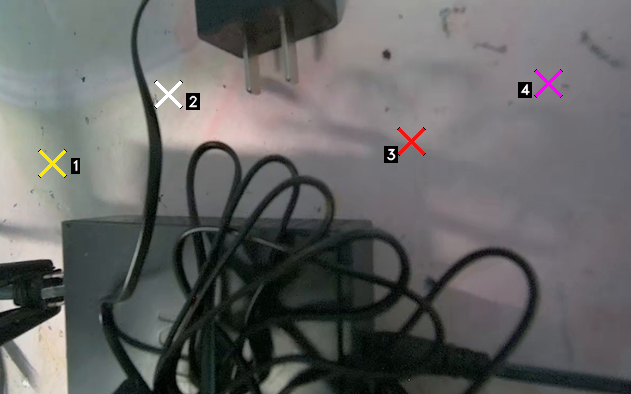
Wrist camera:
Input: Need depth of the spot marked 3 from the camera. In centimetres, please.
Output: 10.1 cm.
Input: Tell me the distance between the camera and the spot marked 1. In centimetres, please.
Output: 17.0 cm.
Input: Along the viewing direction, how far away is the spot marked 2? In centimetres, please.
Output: 13.5 cm.
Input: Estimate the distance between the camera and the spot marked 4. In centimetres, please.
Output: 9.0 cm.
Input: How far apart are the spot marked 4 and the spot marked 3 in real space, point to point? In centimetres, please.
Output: 3.0 cm.
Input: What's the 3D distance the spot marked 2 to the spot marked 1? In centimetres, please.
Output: 9.1 cm.
